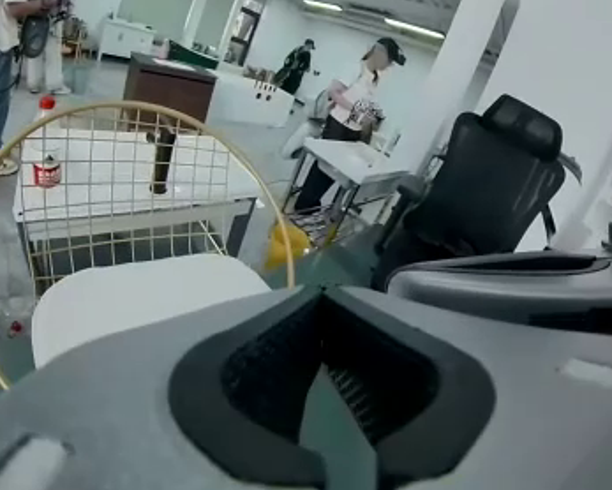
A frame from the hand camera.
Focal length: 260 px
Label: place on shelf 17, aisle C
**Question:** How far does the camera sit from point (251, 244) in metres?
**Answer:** roughly 1.86 m

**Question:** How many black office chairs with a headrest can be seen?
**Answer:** There is one black office chair with a headrest.

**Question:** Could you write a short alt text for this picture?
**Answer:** A tilted view from a gripper of a bright workroom with white tables, chairs and a few people in the background.

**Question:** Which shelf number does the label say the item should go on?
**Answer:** The label says it should go on shelf 17.

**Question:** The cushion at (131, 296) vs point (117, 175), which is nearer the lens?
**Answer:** the cushion at (131, 296)

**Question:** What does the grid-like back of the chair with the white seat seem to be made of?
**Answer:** It seems to be made of gold-coloured metal wire.

